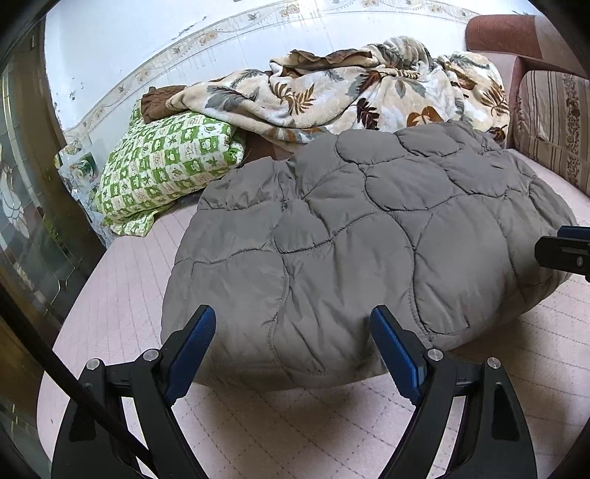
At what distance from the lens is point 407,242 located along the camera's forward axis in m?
0.145

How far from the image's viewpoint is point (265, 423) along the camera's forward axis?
0.153 metres

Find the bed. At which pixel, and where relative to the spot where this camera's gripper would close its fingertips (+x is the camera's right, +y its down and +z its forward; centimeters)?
(257,423), offset (-3.2, 12.2, 2.3)

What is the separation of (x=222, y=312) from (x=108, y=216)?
62.4 cm

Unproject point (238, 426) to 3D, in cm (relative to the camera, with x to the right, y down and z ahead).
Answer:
(-5.0, 16.3, 15.3)

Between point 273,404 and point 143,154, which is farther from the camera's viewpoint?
point 143,154

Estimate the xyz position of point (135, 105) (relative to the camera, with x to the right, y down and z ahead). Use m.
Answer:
(-0.595, -0.525, 0.572)

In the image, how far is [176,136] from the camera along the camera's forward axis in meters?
0.416

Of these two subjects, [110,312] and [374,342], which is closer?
[374,342]

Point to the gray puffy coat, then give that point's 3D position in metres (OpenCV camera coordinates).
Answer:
[368, 228], at (0.056, -0.013, 0.163)

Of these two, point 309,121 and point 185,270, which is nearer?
point 185,270

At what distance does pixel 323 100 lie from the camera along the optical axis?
1.495ft

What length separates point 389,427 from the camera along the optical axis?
12.5 cm

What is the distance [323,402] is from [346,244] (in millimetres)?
136

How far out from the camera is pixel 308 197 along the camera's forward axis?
23.6 centimetres

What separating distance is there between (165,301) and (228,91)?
1.545 feet

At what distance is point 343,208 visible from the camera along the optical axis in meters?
0.186

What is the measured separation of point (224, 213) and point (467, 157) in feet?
1.045

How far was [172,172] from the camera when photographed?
44.5 cm
